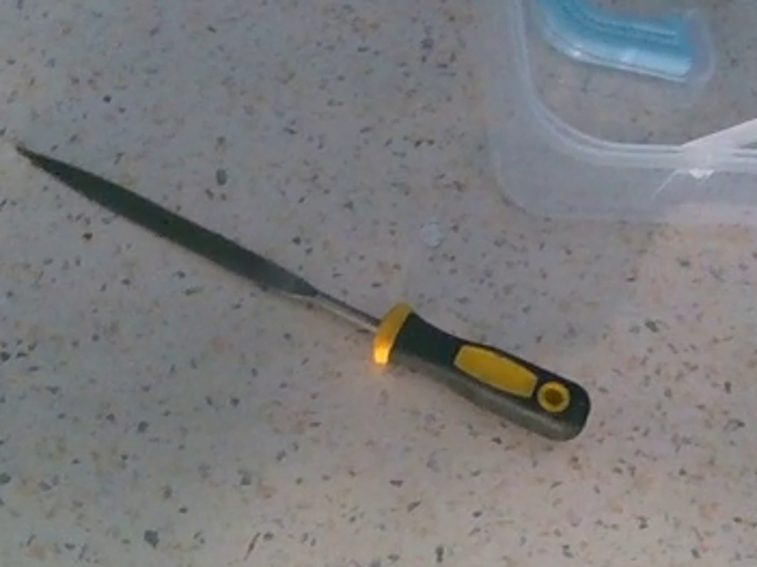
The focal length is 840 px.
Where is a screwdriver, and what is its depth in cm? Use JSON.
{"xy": [497, 380], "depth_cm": 22.3}
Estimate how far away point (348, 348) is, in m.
0.23
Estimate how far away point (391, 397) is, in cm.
23.2
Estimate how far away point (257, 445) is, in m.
0.22
